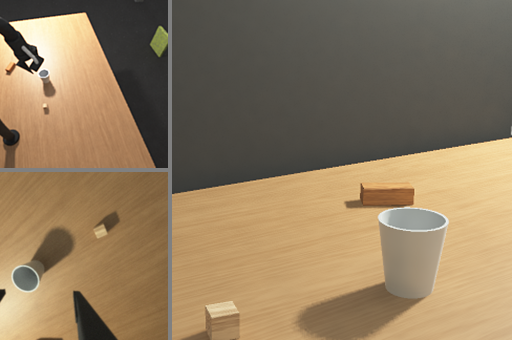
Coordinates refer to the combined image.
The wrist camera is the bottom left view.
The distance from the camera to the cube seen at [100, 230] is 39.9 cm.
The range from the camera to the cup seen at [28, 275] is 44.9 cm.
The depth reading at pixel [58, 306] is 49.5 cm.
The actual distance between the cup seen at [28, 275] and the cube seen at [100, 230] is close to 24.7 cm.
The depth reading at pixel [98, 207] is 41.1 cm.
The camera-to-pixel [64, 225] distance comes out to 42.6 cm.
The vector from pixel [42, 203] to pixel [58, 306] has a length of 31.9 cm.
